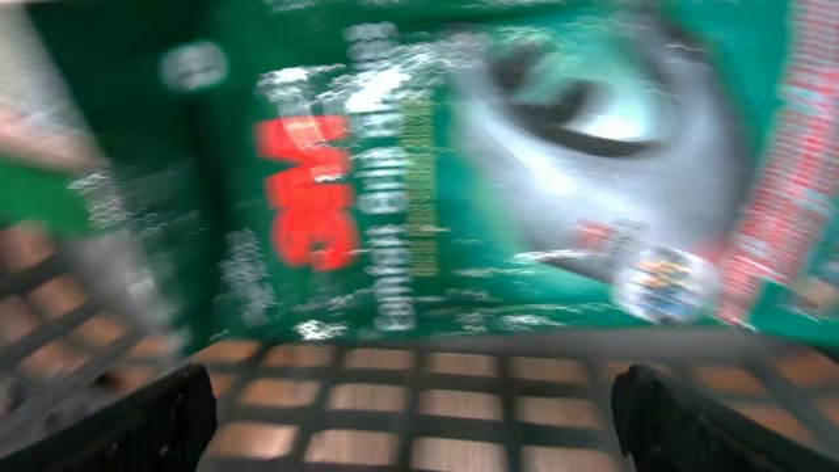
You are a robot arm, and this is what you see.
Do you know how far the fingertips are from the green packet? (Unit: mm) Roughly is fine.

80

